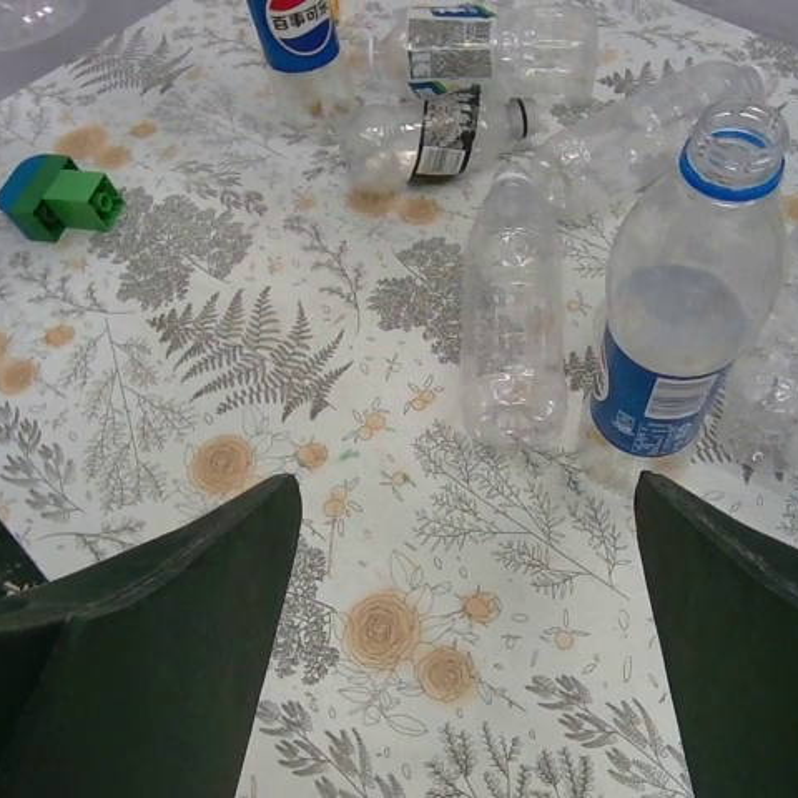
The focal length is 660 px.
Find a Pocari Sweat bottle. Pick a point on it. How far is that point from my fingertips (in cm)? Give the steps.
Where the fingertips would meet: pixel (466, 490), depth ≈ 14.9 cm
Pocari Sweat bottle: pixel (695, 261), depth ≈ 21.2 cm
Ahead = object depth − fingertip depth = 21.2 − 14.9 = 6.3 cm
Right of the fingertips ≈ 7.4 cm
Down from the fingertips ≈ -6.6 cm
Total distance = √(ahead² + right² + down²) = √(6.3² + 7.4² + (-6.6)²) = 11.7 cm
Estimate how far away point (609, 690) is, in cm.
33.1
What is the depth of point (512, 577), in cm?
36.1
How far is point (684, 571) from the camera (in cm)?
11.5
